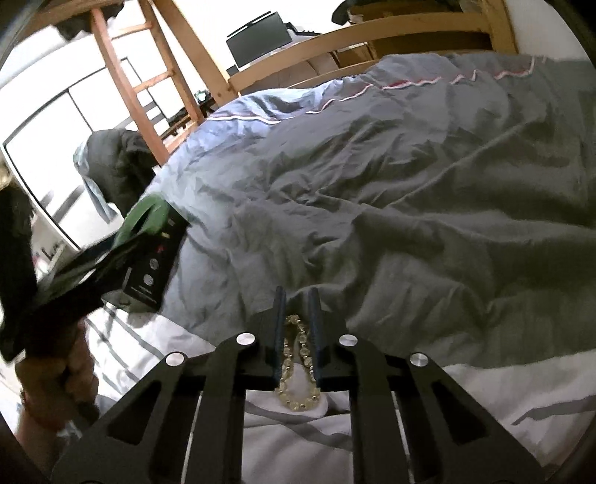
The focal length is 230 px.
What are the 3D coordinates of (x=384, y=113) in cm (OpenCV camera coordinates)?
(12.5, -18.7, 28.3)

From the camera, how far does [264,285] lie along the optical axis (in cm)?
21.8

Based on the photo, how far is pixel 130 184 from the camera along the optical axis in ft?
3.80

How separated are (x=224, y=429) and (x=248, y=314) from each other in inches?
6.60

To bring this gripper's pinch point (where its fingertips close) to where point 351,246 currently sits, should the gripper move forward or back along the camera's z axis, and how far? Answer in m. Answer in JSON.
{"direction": "forward", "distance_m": 0.049}

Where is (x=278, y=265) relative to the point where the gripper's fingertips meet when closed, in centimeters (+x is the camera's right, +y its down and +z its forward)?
(-2.1, -1.2, 9.5)

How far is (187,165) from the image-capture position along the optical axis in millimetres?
488

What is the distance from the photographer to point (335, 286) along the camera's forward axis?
17.6cm

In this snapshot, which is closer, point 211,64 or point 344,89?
point 344,89

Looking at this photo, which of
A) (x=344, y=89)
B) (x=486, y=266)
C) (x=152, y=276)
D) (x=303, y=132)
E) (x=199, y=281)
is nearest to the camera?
(x=486, y=266)

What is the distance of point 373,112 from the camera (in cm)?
28.7

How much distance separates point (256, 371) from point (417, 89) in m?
0.46

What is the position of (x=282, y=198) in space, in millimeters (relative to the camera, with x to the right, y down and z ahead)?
(-21, -55, 301)

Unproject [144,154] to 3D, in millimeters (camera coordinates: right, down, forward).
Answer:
(-883, -496, 1036)

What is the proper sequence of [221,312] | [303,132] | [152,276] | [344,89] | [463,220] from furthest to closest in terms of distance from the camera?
[344,89]
[303,132]
[152,276]
[221,312]
[463,220]

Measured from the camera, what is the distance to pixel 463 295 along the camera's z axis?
121 millimetres

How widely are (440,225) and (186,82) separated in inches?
40.13

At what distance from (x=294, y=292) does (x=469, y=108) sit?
320mm

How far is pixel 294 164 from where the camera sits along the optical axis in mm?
330

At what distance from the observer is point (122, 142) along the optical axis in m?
0.99

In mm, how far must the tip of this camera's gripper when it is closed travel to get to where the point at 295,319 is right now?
52

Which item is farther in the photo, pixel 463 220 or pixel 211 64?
pixel 211 64

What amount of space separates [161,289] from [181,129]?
2356 millimetres

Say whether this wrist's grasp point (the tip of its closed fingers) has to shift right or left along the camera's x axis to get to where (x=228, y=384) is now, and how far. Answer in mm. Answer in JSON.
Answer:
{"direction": "left", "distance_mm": 21}

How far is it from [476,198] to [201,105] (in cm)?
198.5

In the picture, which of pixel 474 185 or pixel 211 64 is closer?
pixel 474 185

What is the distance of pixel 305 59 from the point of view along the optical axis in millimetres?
605
